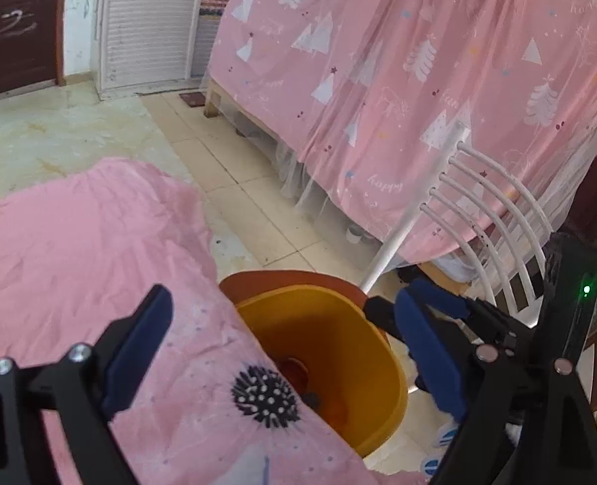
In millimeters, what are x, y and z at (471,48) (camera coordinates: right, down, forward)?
(627, -658, 786)

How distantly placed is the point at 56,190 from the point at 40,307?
0.443ft

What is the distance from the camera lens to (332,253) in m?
1.382

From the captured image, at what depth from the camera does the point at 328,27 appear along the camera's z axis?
1.127 metres

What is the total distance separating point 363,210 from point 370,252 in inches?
8.18

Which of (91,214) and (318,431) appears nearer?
(318,431)

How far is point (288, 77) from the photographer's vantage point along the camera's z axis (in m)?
1.333

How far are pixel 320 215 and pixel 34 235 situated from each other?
126.1cm

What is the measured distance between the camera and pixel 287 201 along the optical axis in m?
1.543

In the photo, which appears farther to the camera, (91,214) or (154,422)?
(91,214)

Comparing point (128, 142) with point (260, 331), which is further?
point (128, 142)

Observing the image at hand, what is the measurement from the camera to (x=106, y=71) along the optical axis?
167.2 centimetres

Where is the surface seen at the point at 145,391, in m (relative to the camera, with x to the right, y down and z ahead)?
(-0.088, 0.092, 0.150)

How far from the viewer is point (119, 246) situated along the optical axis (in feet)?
0.707

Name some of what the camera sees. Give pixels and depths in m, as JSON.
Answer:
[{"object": "pink-clothed table", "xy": [30, 256], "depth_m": 0.181}]

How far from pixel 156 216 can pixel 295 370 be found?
0.369m

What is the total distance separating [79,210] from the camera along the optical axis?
0.746ft

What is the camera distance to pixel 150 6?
1500mm
